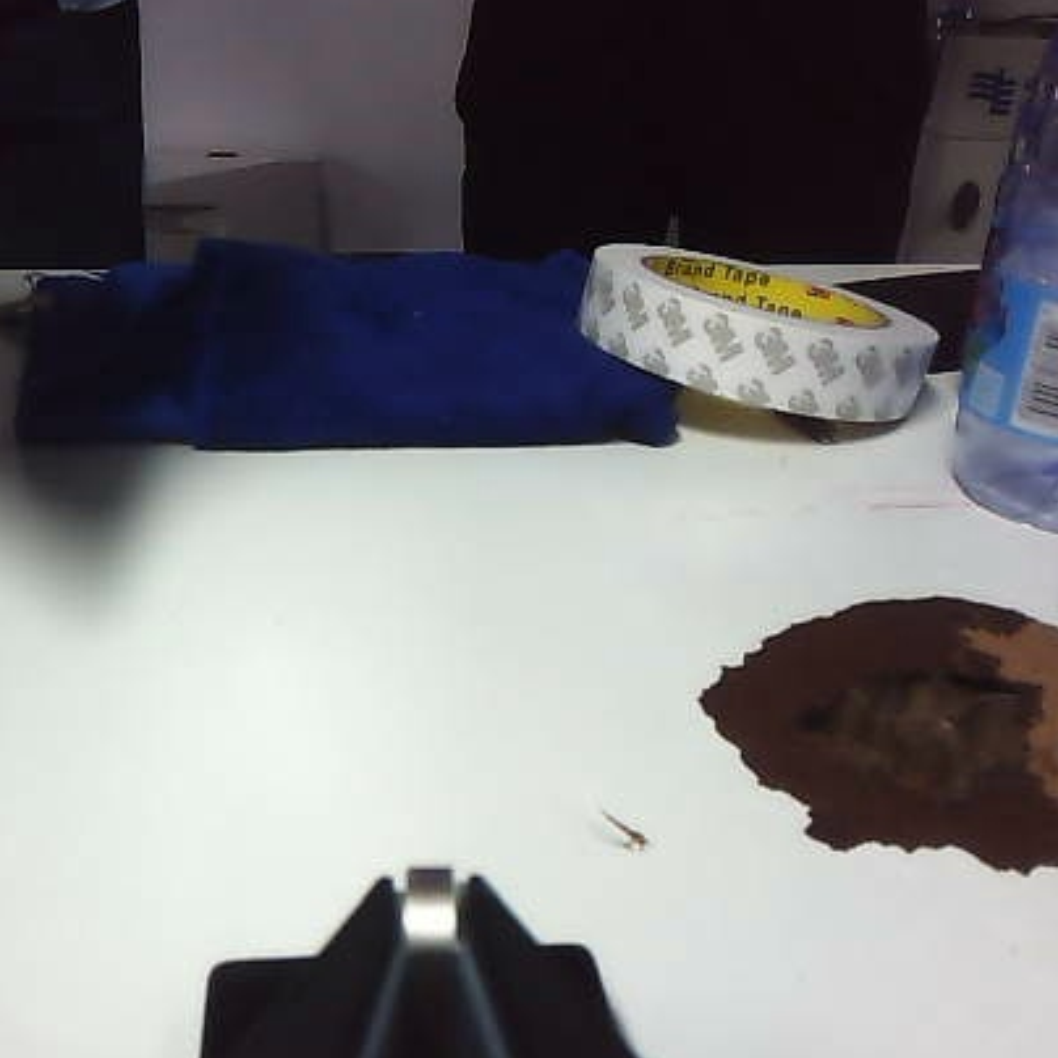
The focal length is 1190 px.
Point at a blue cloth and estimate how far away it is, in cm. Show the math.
Location: (263, 344)
Opposite edges: (30, 344), (590, 344)
Apparent size = 590 - 30 = 560 px
Real size: about 19.5 cm
Distance = focal length * real size / apparent size = 1190 * 19.5 / 560 = 41.4 cm
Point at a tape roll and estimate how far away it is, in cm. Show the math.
Location: (755, 336)
Opposite edges: (584, 289), (923, 382)
Apparent size = sqrt((923 - 584)^2 + (382 - 289)^2) = 352 px
Real size: about 11.1 cm
Distance = focal length * real size / apparent size = 1190 * 11.1 / 352 = 37.5 cm
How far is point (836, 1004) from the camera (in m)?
0.18
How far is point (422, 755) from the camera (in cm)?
22.5
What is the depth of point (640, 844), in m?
0.21
